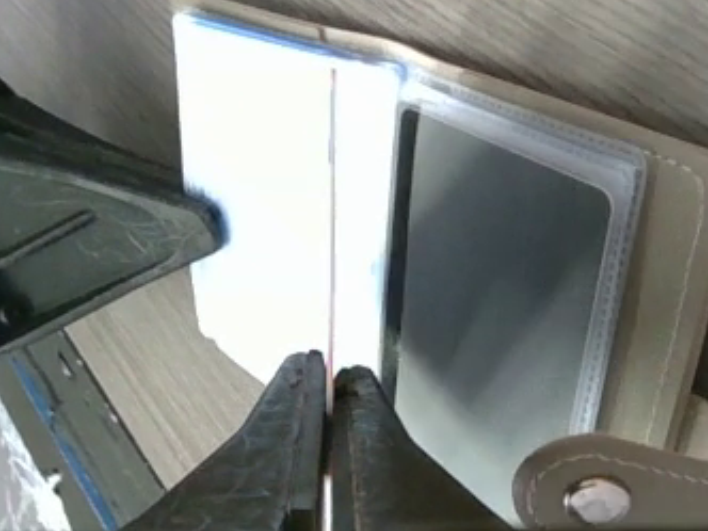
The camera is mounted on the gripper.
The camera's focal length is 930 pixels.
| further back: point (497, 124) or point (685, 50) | Point (497, 124) |
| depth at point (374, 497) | 8.9 cm |
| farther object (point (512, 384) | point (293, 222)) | Point (293, 222) |
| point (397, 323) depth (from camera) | 20.0 cm |
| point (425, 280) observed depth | 19.0 cm |
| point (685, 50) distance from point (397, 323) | 8.4 cm |
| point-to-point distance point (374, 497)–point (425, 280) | 10.4 cm |
